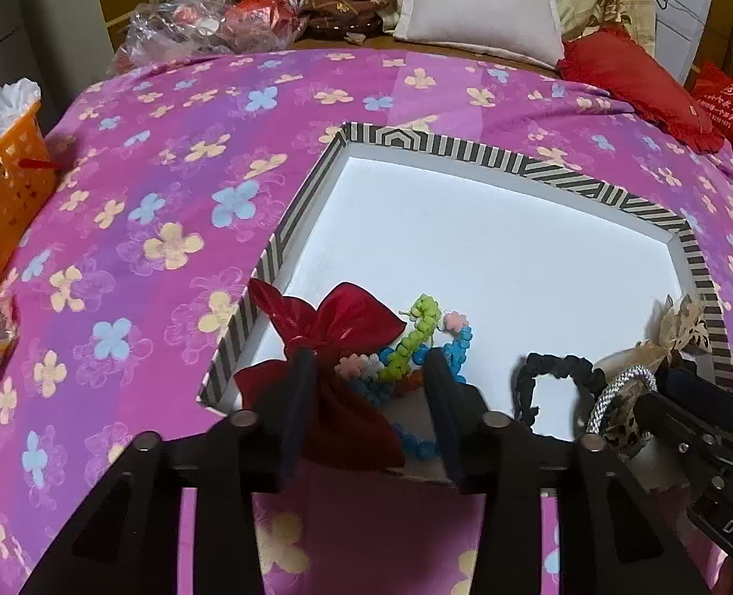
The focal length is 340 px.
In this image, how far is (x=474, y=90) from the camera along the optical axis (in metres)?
0.342

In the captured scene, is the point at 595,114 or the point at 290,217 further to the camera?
the point at 595,114

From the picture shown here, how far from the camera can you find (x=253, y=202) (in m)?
0.237

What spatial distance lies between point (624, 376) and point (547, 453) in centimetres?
11.3

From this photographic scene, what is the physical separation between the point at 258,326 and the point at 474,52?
720mm

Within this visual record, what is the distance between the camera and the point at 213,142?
0.962 ft

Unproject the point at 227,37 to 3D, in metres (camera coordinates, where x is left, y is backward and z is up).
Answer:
(0.295, -0.500, 0.540)

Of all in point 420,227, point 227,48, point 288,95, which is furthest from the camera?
point 227,48

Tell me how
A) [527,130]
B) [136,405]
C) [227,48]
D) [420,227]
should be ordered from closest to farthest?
[136,405] < [420,227] < [527,130] < [227,48]

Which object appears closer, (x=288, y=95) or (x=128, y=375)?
(x=128, y=375)

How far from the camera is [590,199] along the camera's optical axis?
0.227m

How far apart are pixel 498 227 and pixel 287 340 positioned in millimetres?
169

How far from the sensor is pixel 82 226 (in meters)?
0.237

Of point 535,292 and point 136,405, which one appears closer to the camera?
point 136,405

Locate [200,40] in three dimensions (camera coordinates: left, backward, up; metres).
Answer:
(0.365, -0.502, 0.553)

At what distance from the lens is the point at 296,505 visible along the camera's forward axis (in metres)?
0.140

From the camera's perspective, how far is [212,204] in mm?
229

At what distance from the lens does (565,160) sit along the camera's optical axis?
0.287 m

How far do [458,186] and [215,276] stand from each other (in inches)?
7.60

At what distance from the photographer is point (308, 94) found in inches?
13.36

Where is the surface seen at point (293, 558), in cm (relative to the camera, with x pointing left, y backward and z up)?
(3.5, -12.5, -12.9)

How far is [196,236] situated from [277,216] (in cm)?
6.3

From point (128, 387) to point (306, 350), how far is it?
0.143 m
